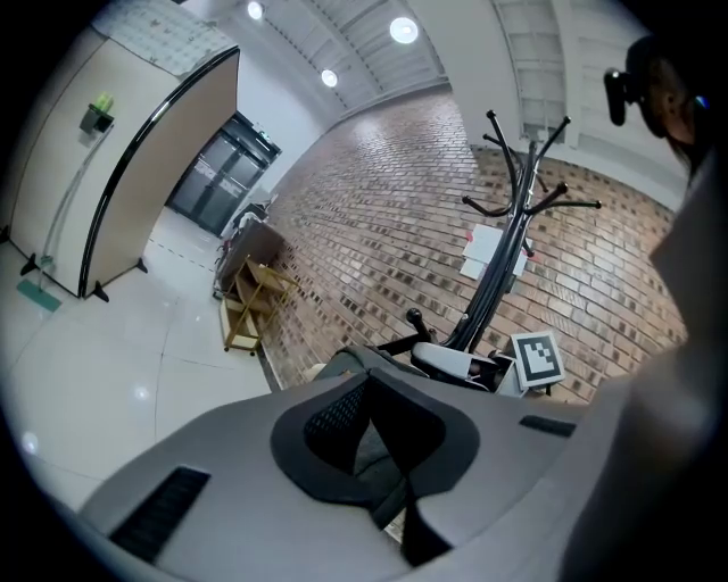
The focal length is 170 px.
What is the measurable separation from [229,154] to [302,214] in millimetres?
3657

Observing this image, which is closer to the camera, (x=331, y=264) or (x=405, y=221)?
(x=405, y=221)

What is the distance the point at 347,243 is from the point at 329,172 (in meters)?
1.63

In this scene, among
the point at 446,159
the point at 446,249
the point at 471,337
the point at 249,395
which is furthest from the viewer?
the point at 446,159

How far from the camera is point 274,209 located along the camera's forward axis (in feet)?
9.36

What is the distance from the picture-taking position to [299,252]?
158.5 cm

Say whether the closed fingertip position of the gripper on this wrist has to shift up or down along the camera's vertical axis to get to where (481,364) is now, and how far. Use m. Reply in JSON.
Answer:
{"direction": "down", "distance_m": 0.031}

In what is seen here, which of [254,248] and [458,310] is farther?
[254,248]

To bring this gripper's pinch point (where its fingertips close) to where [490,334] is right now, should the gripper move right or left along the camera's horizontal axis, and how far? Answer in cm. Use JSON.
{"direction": "right", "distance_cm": 48.1}

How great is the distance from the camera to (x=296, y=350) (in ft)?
3.62

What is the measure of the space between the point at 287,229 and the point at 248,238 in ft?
2.07

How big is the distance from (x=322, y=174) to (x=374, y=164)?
1092mm

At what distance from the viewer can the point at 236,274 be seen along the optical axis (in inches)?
59.73

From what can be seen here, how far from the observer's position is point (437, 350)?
0.19 metres

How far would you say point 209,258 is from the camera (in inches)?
90.98

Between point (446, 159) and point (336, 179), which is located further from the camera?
point (336, 179)

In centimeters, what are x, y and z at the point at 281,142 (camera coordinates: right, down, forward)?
(-227.5, -396.9, 352.1)

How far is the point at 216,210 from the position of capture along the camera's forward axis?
10.881ft

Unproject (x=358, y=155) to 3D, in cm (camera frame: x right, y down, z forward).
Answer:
(-8.9, -172.0, 187.1)

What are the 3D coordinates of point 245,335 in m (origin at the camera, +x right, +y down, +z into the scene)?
(-0.992, 0.386, 1.220)

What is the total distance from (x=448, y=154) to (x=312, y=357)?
1788 millimetres

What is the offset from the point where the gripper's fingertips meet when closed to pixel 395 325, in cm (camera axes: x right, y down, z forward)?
(13.4, 12.3, 70.0)

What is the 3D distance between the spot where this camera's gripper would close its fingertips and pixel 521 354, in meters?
0.16

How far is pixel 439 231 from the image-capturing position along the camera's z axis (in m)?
0.87

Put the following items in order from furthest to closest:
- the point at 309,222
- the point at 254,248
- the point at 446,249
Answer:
the point at 309,222 > the point at 254,248 > the point at 446,249

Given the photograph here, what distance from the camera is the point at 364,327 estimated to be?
2.937 feet

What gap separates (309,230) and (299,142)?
434.5 centimetres
